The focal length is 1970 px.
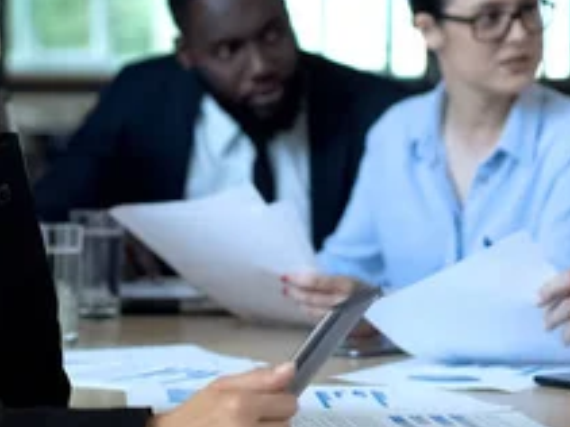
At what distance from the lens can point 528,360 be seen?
2.44 m

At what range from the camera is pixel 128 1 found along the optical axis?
220 inches

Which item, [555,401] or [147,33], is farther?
[147,33]

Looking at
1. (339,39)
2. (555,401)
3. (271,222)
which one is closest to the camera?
(555,401)

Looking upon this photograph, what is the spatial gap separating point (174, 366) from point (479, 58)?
2.74 feet

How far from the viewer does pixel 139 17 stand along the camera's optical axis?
5490 mm

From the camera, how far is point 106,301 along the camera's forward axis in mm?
2981

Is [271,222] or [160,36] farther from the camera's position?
[160,36]

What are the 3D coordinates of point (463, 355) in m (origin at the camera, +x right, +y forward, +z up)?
(0.22, 2.45, -0.18)

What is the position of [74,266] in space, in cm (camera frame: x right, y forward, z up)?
(-31, 288, -8)

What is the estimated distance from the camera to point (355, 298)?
1.81m

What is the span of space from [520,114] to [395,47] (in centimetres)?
115

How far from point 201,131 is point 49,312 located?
1.76 meters

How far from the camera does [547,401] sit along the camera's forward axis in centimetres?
216

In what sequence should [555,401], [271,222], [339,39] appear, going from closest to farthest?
[555,401] < [271,222] < [339,39]

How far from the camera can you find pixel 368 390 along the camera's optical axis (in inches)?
87.4

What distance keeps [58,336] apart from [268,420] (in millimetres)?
474

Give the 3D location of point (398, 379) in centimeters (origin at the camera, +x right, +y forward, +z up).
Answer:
(13, 233, -19)

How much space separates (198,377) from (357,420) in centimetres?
41

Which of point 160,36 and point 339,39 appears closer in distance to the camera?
point 339,39

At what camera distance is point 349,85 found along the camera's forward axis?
3.71m

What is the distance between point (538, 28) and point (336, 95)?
0.70m

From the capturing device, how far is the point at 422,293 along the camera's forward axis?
7.59 ft
